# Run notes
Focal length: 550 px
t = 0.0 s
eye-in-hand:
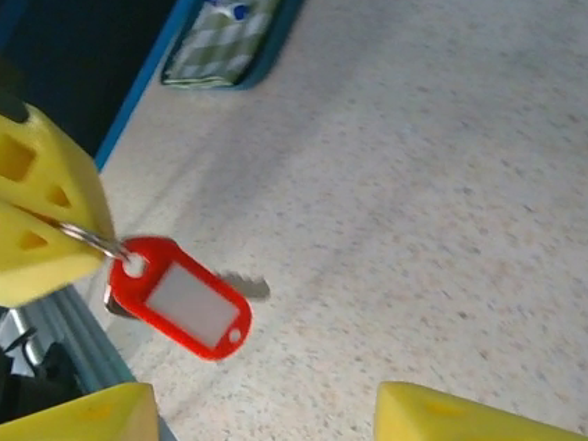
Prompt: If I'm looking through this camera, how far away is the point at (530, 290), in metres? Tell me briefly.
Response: 0.282 m.

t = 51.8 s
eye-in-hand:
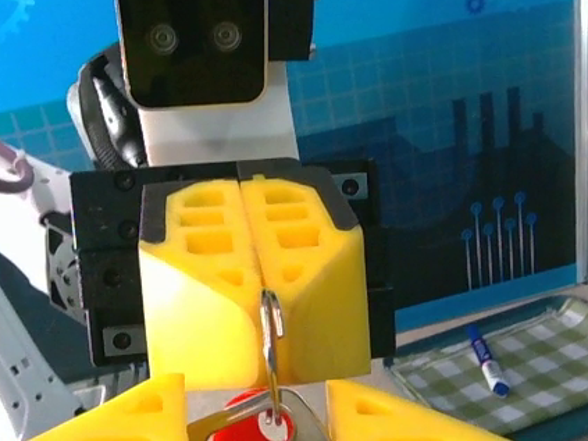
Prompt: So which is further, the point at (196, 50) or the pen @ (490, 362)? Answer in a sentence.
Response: The farther one is the pen @ (490, 362).

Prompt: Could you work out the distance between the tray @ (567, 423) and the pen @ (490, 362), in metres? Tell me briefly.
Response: Best guess: 0.105 m.

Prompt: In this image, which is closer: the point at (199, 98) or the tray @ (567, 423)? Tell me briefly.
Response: The point at (199, 98), by the look of it.

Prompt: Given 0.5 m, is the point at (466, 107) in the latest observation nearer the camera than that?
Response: No.

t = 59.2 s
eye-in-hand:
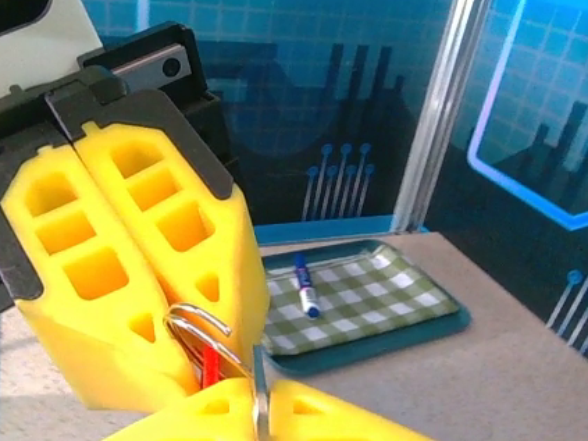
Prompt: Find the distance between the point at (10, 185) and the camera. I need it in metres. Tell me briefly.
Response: 0.114 m.

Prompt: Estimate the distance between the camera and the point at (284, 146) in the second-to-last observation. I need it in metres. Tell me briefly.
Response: Depth: 0.164 m.

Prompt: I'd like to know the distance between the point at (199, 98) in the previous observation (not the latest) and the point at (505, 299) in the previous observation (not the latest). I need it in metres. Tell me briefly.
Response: 0.838 m or so.

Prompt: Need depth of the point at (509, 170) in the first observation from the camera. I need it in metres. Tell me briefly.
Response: About 0.315 m.

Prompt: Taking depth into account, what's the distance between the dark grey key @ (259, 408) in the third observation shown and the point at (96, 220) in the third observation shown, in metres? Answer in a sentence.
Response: I'd say 0.055 m.

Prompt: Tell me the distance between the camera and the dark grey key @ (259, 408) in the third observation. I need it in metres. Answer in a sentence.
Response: The camera is 0.079 m from the dark grey key @ (259, 408) in the third observation.

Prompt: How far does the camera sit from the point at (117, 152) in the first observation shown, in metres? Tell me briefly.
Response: Maybe 0.709 m.

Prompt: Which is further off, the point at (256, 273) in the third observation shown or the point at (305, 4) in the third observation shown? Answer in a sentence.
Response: That would be the point at (305, 4) in the third observation shown.

